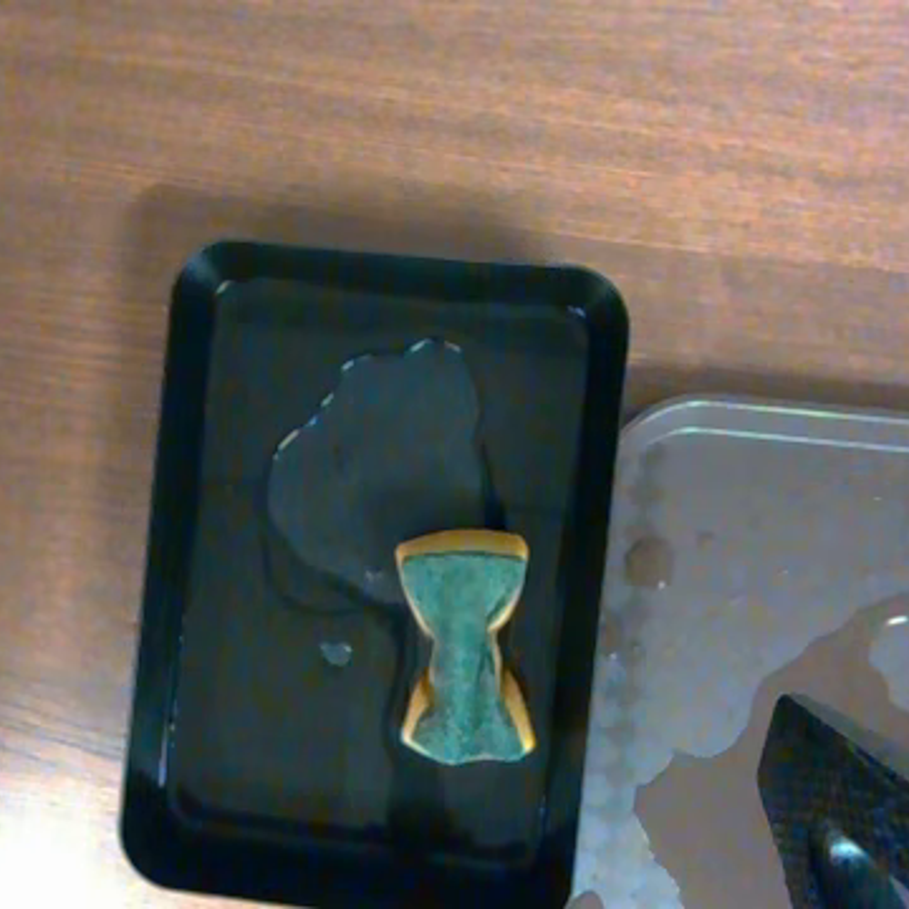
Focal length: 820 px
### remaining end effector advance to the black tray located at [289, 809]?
about 193 mm

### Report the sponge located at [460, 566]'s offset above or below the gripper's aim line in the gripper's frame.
116 mm down

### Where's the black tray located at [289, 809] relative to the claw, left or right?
left

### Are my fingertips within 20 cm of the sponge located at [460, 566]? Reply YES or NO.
NO

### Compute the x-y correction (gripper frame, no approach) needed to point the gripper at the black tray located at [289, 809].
35 mm to the left / 236 mm down

